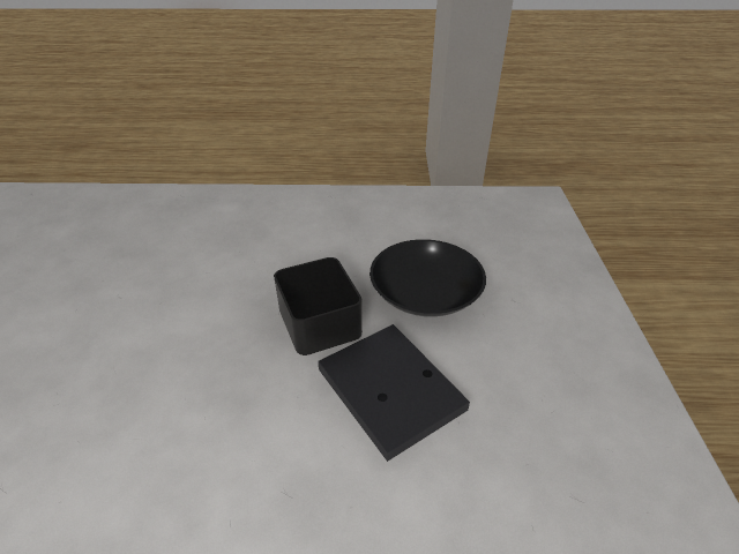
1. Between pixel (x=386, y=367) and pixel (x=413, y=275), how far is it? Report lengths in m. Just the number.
0.126
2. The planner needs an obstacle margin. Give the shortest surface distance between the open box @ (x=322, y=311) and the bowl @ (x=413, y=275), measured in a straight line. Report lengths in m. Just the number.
0.021
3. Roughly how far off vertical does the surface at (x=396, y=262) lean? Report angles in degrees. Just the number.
45
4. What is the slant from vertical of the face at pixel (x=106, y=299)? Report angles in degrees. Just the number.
90
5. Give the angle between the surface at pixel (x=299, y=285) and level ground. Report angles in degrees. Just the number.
90
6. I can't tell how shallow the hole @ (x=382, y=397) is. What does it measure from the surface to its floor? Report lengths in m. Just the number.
0.004
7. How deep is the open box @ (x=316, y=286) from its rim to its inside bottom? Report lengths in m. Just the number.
0.039
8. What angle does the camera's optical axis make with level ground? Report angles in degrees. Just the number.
40
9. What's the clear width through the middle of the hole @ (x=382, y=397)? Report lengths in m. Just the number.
0.008
